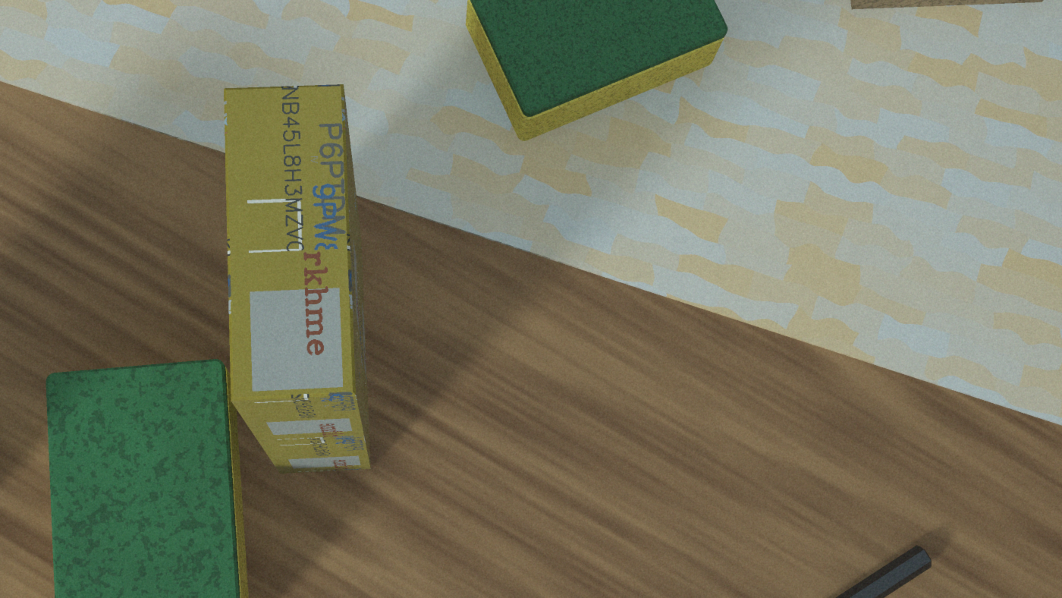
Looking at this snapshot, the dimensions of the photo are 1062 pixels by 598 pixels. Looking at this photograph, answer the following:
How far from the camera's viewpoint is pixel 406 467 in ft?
2.105

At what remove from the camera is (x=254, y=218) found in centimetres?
47.3

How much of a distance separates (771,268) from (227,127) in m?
0.264

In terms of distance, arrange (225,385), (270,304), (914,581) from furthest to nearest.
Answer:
(914,581) → (225,385) → (270,304)

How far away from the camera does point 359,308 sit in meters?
0.560

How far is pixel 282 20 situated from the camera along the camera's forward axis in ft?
2.213

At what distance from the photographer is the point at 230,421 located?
0.611 m

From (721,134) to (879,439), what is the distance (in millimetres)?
136

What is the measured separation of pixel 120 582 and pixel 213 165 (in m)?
0.170

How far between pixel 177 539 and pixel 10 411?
0.095m

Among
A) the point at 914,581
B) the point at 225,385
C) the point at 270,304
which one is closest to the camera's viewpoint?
the point at 270,304

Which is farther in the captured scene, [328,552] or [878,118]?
[878,118]

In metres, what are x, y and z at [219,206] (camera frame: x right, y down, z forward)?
(-0.122, -0.036, 0.658)

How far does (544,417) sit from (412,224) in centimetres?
9.2

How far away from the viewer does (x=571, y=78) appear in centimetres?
63.9

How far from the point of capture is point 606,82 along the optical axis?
64.0cm

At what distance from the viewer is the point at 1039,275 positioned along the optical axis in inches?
26.53

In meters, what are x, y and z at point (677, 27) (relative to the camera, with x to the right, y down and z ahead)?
(0.056, -0.104, 0.646)

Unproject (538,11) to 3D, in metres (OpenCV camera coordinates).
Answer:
(0.003, -0.110, 0.643)

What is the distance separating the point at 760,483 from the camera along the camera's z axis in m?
0.650

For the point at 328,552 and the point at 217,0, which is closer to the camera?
the point at 328,552

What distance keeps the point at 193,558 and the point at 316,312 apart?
0.161 meters

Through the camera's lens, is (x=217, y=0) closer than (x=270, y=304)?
No
